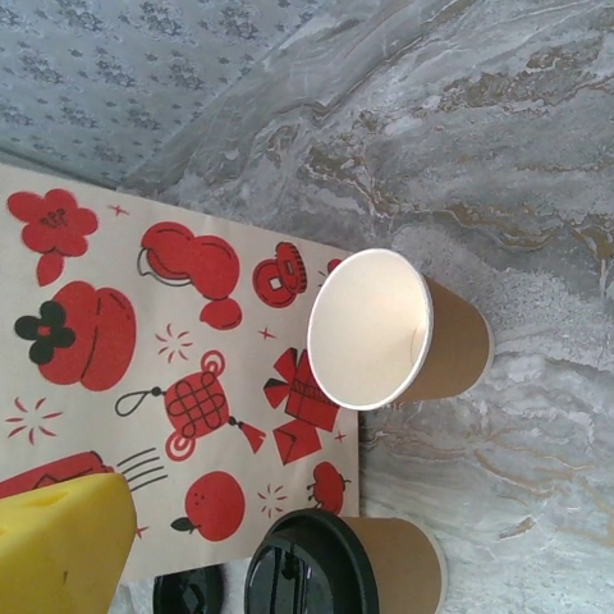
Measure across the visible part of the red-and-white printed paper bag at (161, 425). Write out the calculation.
Actual size ~ 20.5 cm
Opposite edges: (161, 204), (161, 573)
Apparent size = 573 - 204 = 369 px
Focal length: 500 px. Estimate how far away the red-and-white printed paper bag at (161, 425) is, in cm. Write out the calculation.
Depth = focal length * actual size / apparent size = 500 * 20.5 / 369 = 27.8 cm
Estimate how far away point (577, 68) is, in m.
0.32
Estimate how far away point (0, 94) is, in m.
0.66
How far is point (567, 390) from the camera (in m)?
0.28
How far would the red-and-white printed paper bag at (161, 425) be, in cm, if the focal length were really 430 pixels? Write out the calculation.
Depth = focal length * actual size / apparent size = 430 * 20.5 / 369 = 23.9 cm
